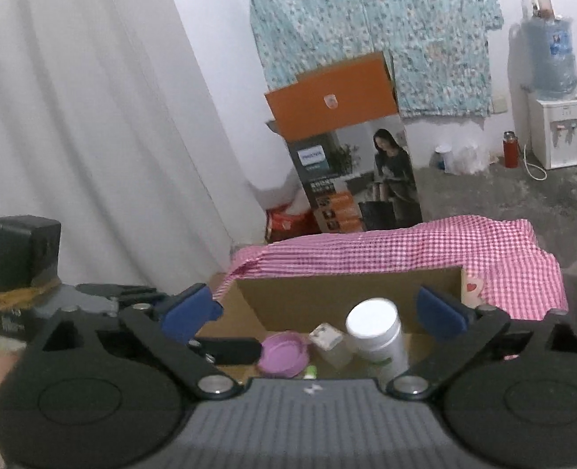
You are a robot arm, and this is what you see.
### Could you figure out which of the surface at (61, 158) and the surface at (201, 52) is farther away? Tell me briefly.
Farther: the surface at (201, 52)

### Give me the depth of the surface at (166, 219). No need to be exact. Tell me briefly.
Somewhere near 1.49 m.

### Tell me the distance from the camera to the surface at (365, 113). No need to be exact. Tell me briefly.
Around 1.07 m.

